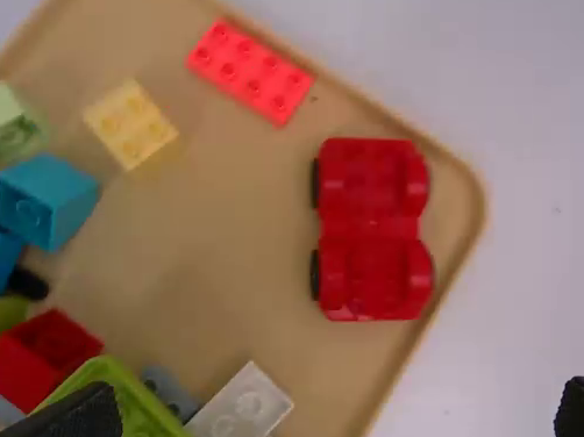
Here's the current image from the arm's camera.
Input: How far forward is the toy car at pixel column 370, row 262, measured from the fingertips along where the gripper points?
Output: 13.2 cm in the pointing direction.
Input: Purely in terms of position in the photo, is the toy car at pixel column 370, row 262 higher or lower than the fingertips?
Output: The toy car at pixel column 370, row 262 is higher in the photo.
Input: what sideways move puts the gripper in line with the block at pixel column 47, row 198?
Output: My estimate is 13.5 cm to the left.
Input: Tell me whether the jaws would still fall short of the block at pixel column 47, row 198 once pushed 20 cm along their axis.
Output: no
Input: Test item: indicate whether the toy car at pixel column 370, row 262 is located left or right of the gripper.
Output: The answer is right.
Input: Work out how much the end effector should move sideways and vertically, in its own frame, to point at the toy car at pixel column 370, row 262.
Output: It's 1.6 cm to the right and 3.9 cm down.
